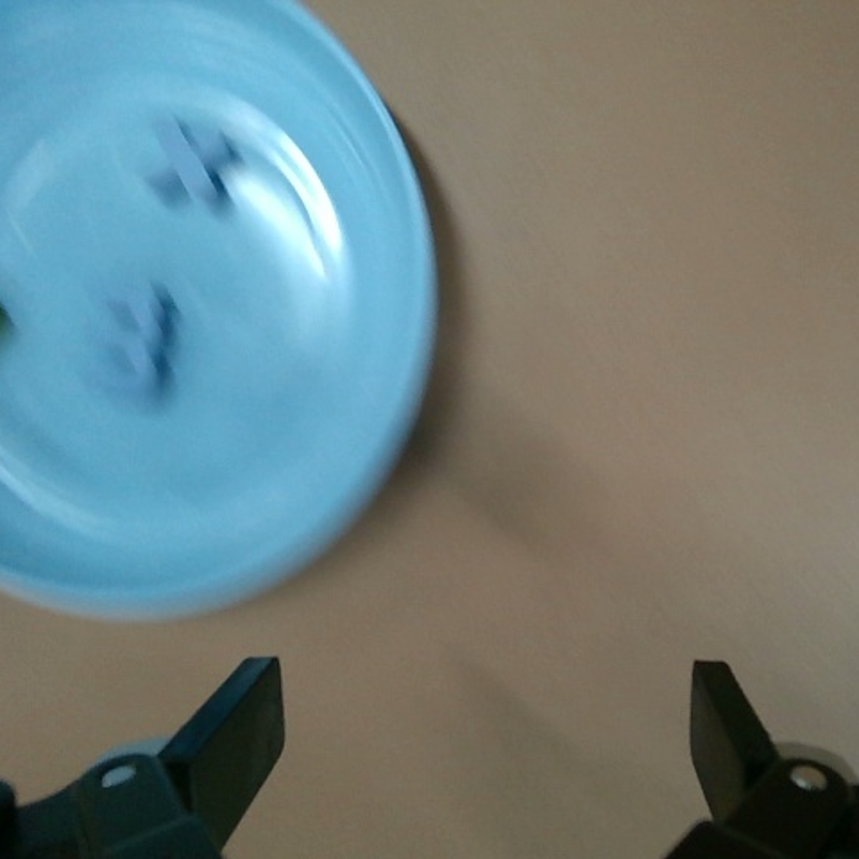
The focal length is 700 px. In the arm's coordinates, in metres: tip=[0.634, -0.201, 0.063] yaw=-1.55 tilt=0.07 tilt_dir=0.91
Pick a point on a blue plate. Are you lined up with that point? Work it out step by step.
Blue plate: at (192, 224)
Where the gripper would land: (510, 615)
Gap right in the image ≈ -0.100 m
Gap up in the image ≈ 0.130 m
Image right, in the arm's axes = (cos(yaw), sin(yaw)) = (cos(-1.55), sin(-1.55)) = (0.021, -1.000)
Image up, in the arm's axes = (-sin(yaw), cos(yaw)) = (1.000, 0.021)
Move = gap right × image right + gap up × image up = -0.100 × (0.021, -1.000) + 0.130 × (1.000, 0.021) = (0.128, 0.103) m
Target = tip + move = (0.634, -0.201) + (0.128, 0.103) = (0.762, -0.098) m
Length of the move = √(0.128² + 0.103²) = 0.164 m
Lined up (within 0.02 m)? 0.164 ≥ 0.02, so no
